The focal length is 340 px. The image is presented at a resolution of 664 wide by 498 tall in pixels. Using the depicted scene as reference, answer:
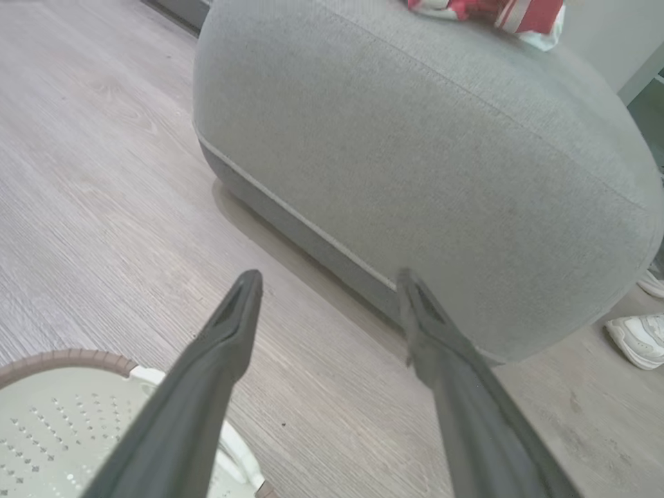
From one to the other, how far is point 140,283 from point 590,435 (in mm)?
732

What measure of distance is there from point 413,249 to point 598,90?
0.951 ft

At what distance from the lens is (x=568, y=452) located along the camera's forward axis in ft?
1.647

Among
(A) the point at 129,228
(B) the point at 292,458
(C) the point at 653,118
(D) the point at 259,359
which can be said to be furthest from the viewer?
(C) the point at 653,118

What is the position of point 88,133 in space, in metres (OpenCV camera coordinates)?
(-0.429, -0.204, 0.580)

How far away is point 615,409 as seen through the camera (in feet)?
1.962

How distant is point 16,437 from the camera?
23.4 centimetres

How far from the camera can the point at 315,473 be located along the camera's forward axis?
0.371 meters

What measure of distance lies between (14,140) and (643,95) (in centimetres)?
197.6

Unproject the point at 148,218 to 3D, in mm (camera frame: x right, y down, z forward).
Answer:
(-278, -47, 509)

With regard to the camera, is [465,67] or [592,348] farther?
[592,348]

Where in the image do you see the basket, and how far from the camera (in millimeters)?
[37, 428], 242 millimeters

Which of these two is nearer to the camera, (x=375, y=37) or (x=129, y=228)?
(x=375, y=37)

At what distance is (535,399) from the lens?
0.548 meters

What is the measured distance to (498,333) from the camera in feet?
1.259

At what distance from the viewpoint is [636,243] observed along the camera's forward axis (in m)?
0.293

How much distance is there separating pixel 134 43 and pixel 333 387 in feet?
3.147

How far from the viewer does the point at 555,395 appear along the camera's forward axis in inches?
22.34
